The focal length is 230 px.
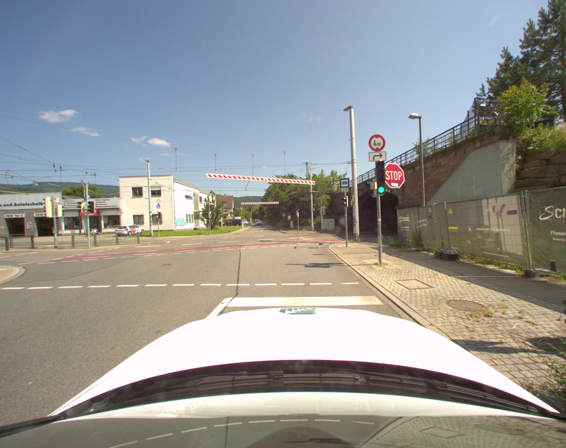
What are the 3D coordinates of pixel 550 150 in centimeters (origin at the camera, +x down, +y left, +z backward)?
(-314, -1159, -916)

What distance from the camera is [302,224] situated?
36671 millimetres

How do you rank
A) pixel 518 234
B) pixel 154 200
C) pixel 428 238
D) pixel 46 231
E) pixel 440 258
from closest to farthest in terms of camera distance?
pixel 518 234
pixel 440 258
pixel 428 238
pixel 154 200
pixel 46 231

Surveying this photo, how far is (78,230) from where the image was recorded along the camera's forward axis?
3687 cm

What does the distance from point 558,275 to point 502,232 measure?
138 cm

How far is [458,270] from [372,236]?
16.5 meters

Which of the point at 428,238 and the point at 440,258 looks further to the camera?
the point at 428,238

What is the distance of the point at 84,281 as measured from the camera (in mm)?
6617

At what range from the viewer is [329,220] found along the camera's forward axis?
3368 cm

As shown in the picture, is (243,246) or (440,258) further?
(243,246)

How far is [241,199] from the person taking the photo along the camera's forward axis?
106ft

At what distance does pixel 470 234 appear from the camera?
22.4 ft

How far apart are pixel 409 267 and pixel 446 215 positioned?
272cm

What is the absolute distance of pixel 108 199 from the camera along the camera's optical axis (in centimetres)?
3611

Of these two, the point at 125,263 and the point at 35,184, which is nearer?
the point at 125,263

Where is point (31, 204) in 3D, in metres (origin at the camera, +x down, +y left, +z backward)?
(-3.00, 38.42, -36.97)

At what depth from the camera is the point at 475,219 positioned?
21.4ft

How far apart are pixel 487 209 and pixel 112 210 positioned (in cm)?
4413

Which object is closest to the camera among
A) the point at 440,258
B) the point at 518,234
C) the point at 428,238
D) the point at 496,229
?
the point at 518,234

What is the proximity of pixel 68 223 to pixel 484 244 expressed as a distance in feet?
165

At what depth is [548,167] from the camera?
29.2ft

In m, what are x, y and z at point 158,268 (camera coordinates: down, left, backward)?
(1.55, 4.35, -8.21)

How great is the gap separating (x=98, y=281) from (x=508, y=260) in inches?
428
